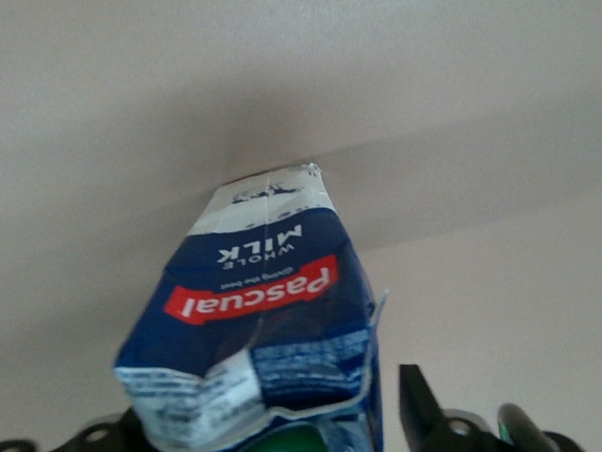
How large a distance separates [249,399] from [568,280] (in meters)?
0.328

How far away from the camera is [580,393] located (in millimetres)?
384

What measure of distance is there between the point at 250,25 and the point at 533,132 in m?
0.204

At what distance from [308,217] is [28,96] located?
0.208m

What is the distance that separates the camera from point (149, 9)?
24.3cm

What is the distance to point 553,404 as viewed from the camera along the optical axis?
1.276 ft

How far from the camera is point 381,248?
31.2cm

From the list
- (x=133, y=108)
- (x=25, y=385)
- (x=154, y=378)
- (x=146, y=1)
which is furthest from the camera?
(x=25, y=385)

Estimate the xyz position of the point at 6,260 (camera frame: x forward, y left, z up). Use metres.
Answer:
(0.306, 0.217, -0.025)

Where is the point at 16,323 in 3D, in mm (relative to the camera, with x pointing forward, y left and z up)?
(329, 226, -77)

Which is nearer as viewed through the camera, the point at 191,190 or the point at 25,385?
the point at 191,190

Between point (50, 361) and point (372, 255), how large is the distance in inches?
11.08

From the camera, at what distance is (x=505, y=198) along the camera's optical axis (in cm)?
29.7

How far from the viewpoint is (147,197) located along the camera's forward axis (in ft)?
0.951

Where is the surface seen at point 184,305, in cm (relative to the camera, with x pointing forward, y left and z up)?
(13.2, 3.7, -2.6)

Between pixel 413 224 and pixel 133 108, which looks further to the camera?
pixel 413 224

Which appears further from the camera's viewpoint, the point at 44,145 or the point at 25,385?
the point at 25,385

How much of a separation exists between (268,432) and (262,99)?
0.685 feet

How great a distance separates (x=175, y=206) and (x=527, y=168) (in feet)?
0.840

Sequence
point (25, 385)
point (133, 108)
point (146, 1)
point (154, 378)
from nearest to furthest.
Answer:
point (154, 378)
point (146, 1)
point (133, 108)
point (25, 385)

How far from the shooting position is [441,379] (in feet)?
1.213

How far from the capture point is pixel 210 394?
0.100 meters

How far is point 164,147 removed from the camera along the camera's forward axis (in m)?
0.276
